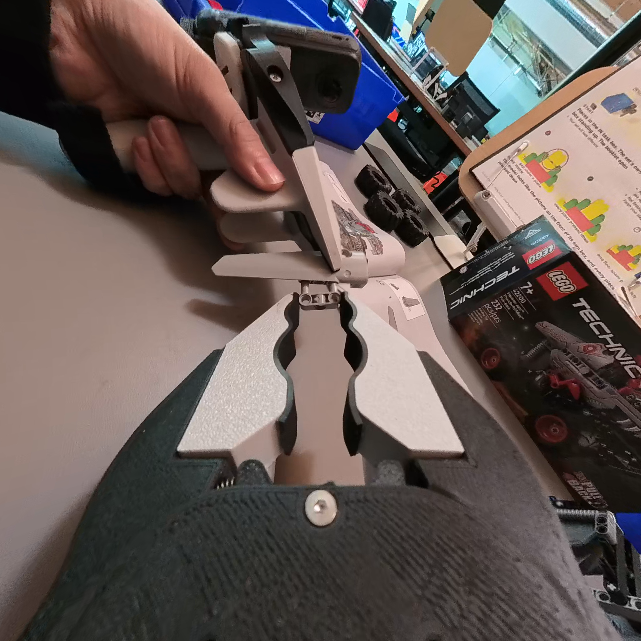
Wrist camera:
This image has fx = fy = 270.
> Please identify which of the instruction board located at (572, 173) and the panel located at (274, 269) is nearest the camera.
panel
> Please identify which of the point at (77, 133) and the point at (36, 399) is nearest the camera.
point at (36, 399)
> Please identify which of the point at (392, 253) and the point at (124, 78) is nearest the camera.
point at (124, 78)
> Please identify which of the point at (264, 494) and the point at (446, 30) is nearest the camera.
point at (264, 494)
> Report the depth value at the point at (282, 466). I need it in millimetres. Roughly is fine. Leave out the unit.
143
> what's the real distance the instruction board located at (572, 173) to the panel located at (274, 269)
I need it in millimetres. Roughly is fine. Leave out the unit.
462
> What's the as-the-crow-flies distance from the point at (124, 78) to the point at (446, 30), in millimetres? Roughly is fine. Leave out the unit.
2099
